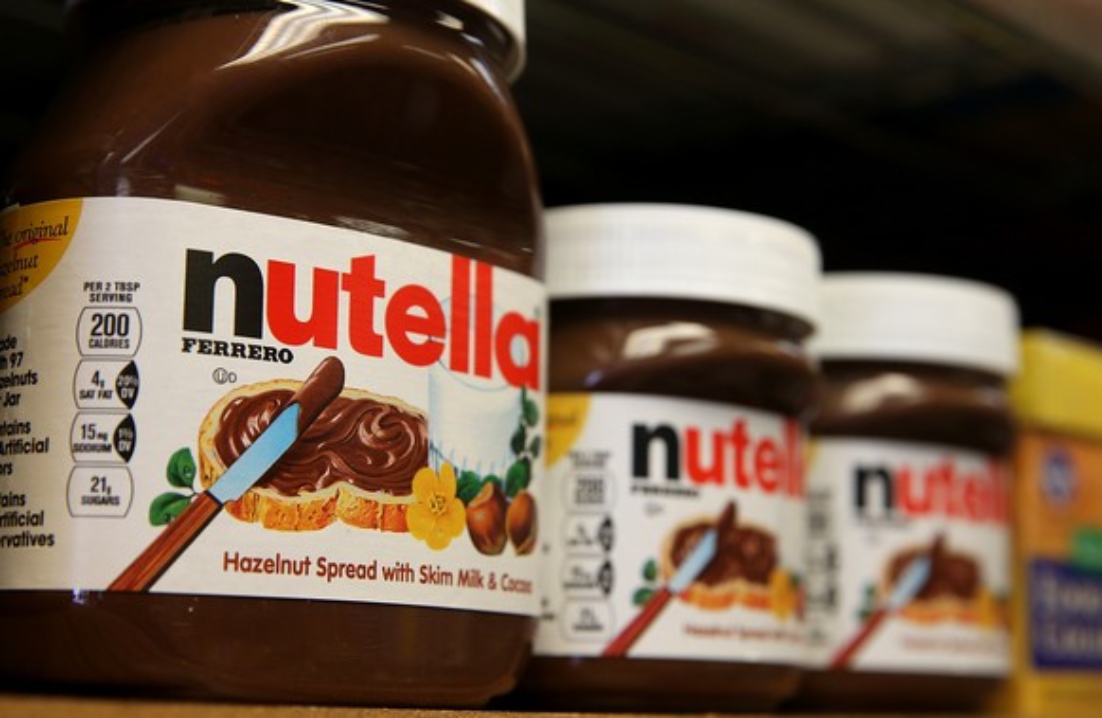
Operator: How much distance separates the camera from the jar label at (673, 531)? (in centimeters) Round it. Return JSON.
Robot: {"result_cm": 63}
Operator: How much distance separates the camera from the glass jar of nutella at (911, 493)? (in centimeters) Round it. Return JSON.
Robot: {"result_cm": 73}
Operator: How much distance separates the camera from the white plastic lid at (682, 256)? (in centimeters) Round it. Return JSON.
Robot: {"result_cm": 65}
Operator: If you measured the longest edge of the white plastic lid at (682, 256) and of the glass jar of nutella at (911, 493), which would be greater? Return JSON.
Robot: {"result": "glass jar of nutella"}
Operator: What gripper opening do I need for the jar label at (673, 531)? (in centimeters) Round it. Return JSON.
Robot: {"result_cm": 8}
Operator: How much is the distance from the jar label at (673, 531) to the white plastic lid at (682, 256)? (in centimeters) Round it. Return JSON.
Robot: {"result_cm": 7}
